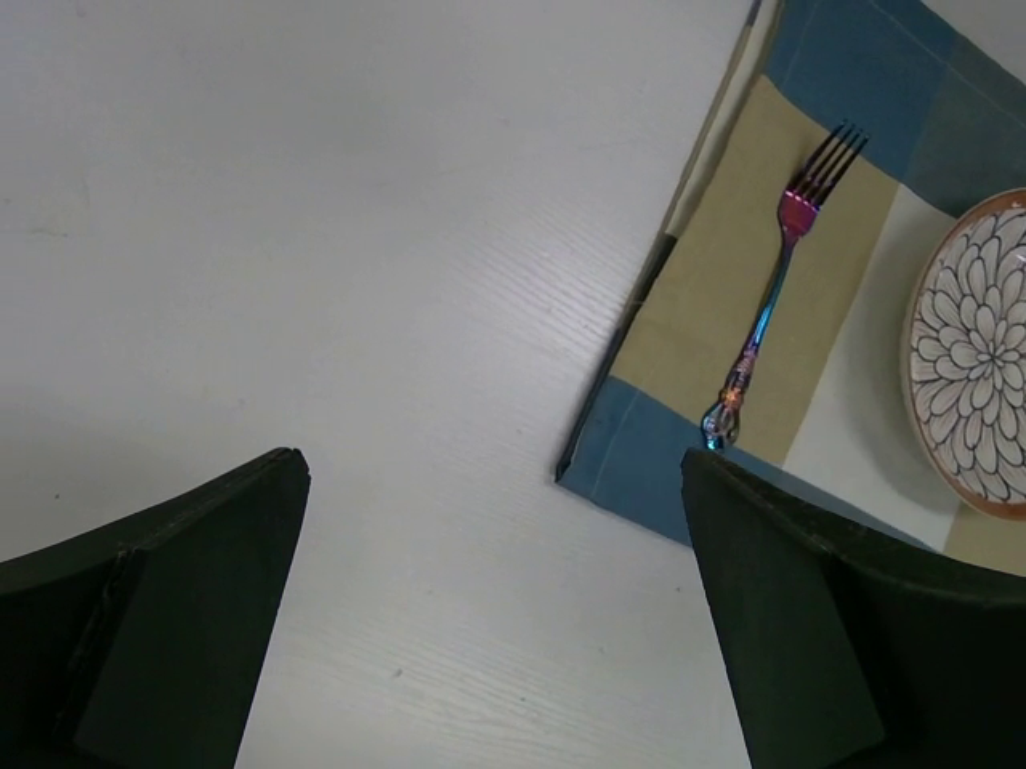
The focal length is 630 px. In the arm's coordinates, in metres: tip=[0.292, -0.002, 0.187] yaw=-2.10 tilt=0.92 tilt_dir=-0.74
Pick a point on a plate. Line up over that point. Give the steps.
Plate: pixel (964, 369)
Going straight down, the gripper lands at: (415, 425)
Gap right in the picture ≈ 0.352 m
Gap up in the picture ≈ 0.031 m
Picture right, in the arm's axes = (cos(yaw), sin(yaw)) = (cos(-2.10), sin(-2.10)) = (-0.505, -0.863)
Picture up, in the arm's axes = (-sin(yaw), cos(yaw)) = (0.863, -0.505)
Move = gap right × picture right + gap up × picture up = 0.352 × (-0.505, -0.863) + 0.031 × (0.863, -0.505) = (-0.151, -0.319) m
Target = tip + move = (0.292, -0.002) + (-0.151, -0.319) = (0.141, -0.321) m
Length of the move = √((-0.151)² + (-0.319)²) = 0.353 m
Lined up before the move (within 0.02 m)? 0.353 ≥ 0.02, so no
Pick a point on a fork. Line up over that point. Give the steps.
Fork: pixel (828, 164)
Going straight down, the gripper lands at: (415, 425)
Gap right in the picture ≈ 0.244 m
Gap up in the picture ≈ 0.153 m
Picture right, in the arm's axes = (cos(yaw), sin(yaw)) = (cos(-2.10), sin(-2.10)) = (-0.505, -0.863)
Picture up, in the arm's axes = (-sin(yaw), cos(yaw)) = (0.863, -0.505)
Move = gap right × picture right + gap up × picture up = 0.244 × (-0.505, -0.863) + 0.153 × (0.863, -0.505) = (0.009, -0.288) m
Target = tip + move = (0.292, -0.002) + (0.009, -0.288) = (0.301, -0.290) m
Length of the move = √(0.009² + (-0.288)²) = 0.288 m
Lined up before the move (within 0.02 m)? 0.288 ≥ 0.02, so no
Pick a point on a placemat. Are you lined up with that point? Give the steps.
Placemat: pixel (882, 64)
Going straight down, the gripper lands at: (415, 425)
Gap right in the picture ≈ 0.285 m
Gap up in the picture ≈ 0.219 m
Picture right, in the arm's axes = (cos(yaw), sin(yaw)) = (cos(-2.10), sin(-2.10)) = (-0.505, -0.863)
Picture up, in the arm's axes = (-sin(yaw), cos(yaw)) = (0.863, -0.505)
Move = gap right × picture right + gap up × picture up = 0.285 × (-0.505, -0.863) + 0.219 × (0.863, -0.505) = (0.045, -0.357) m
Target = tip + move = (0.292, -0.002) + (0.045, -0.357) = (0.337, -0.359) m
Length of the move = √(0.045² + (-0.357)²) = 0.360 m
Lined up (within 0.02 m)? 0.360 ≥ 0.02, so no
